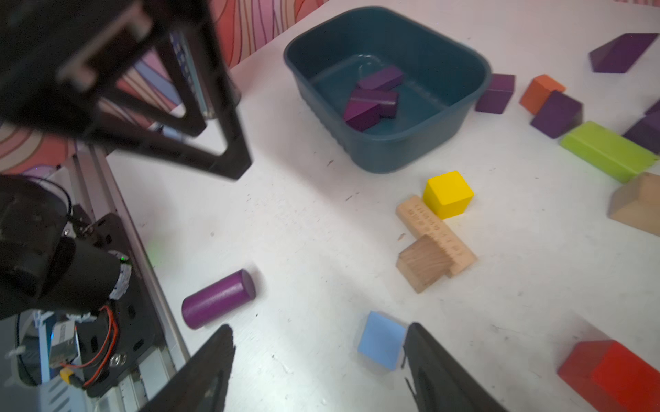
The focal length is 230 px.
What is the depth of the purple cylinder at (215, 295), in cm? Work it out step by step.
Actual size ≈ 2.9 cm
Opposite edges: (210, 285), (225, 313)
Size in the image = √((225 − 210)² + (313 − 285)²) = 32 px
Distance = focal length × actual size ÷ size in the image = 230 × 2.9 ÷ 32 = 20.8 cm
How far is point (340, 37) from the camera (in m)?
0.36
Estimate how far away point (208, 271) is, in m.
0.26
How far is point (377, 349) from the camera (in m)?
0.18
